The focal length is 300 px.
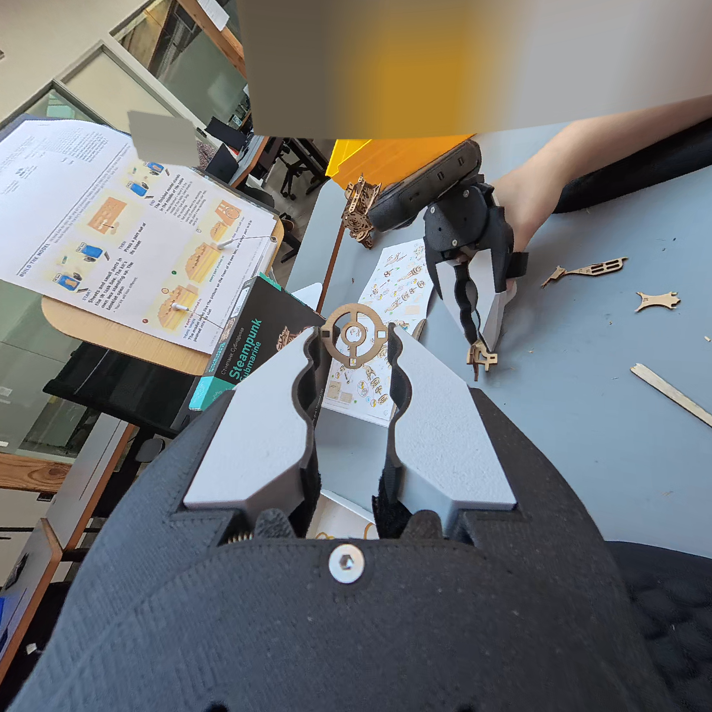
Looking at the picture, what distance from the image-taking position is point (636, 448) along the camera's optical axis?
0.22 metres

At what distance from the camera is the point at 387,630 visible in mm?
43

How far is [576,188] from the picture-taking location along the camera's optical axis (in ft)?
1.08

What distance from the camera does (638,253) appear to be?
273mm

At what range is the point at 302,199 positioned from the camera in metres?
3.48

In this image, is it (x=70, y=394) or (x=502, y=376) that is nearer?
(x=502, y=376)

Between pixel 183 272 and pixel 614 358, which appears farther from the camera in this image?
pixel 183 272

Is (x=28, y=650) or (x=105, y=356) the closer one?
(x=105, y=356)

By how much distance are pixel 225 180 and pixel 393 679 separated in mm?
2892

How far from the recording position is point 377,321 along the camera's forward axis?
0.14m

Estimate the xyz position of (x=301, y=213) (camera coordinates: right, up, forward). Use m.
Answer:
(-0.598, 1.568, 3.278)

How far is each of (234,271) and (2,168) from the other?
338mm

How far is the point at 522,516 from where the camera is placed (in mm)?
61

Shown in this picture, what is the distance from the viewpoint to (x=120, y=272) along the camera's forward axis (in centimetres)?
41.7

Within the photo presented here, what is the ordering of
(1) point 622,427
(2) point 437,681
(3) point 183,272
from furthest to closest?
(3) point 183,272, (1) point 622,427, (2) point 437,681

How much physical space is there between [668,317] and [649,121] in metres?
0.17

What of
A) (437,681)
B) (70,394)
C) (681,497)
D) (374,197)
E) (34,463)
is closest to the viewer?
(437,681)

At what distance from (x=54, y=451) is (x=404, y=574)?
466.4cm

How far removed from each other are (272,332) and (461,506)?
380 mm

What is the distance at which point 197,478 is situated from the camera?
6.8 centimetres

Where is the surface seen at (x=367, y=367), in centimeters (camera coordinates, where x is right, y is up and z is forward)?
(1.6, -1.6, 41.9)

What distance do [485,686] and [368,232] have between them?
57.5cm

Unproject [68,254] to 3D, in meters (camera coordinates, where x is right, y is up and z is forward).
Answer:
(-0.380, 0.134, 0.393)
